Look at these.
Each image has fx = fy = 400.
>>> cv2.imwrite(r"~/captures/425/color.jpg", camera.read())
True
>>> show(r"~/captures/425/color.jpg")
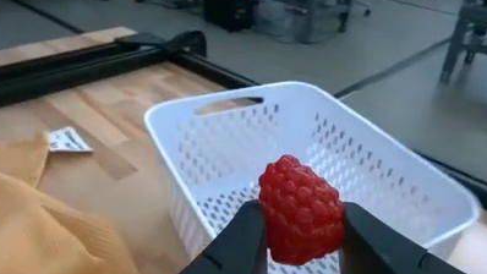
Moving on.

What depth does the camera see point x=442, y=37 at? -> 3692 millimeters.
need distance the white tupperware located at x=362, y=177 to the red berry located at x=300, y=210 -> 208 millimeters.
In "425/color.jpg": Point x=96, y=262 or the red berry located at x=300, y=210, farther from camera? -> Point x=96, y=262.
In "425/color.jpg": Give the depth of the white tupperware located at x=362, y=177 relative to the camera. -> 292 millimeters.
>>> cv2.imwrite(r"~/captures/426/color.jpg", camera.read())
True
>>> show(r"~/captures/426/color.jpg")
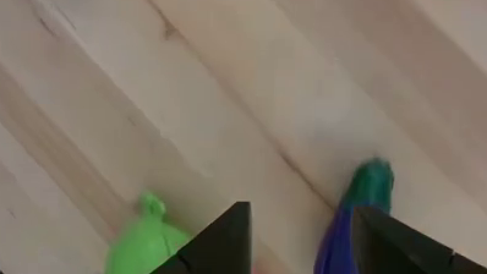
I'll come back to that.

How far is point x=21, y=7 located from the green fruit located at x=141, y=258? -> 162 millimeters.
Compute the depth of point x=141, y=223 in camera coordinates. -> 204 millimeters.
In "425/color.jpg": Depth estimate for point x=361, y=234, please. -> 85 millimeters.
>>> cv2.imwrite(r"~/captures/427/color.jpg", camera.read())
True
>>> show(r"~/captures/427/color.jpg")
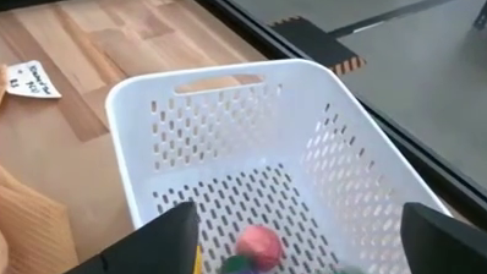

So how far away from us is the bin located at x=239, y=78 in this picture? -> 264 millimeters.
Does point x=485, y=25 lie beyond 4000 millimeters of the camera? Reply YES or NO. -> NO.
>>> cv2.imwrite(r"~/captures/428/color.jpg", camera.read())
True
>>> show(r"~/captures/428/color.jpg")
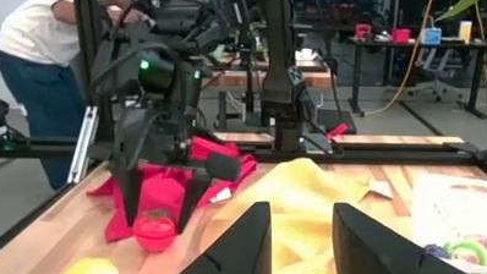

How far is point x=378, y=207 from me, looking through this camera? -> 586 millimeters.
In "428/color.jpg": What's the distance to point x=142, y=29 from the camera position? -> 430 millimeters.
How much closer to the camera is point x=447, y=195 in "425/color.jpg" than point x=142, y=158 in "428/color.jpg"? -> 232 millimeters.
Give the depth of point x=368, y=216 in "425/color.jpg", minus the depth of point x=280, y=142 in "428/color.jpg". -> -670 millimeters.
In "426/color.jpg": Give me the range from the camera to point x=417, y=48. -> 186 millimeters.
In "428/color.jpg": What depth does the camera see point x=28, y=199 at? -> 2572 millimeters.
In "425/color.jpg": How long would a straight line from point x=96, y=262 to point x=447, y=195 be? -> 207 millimeters.
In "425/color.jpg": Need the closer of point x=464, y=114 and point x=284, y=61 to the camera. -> Point x=464, y=114.
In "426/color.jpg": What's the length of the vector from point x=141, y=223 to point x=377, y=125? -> 127 millimeters.
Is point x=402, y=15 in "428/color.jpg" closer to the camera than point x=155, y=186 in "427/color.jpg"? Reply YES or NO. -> NO.
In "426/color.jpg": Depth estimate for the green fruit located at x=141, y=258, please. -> 192 millimeters.
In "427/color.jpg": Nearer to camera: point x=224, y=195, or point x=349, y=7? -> Point x=224, y=195.
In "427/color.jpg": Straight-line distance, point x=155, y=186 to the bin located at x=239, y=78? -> 95 millimeters.
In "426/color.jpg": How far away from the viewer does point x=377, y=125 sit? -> 192 millimeters.
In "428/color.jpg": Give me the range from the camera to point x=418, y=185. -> 486 millimeters.
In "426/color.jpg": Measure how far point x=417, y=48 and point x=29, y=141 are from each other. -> 224 millimeters.
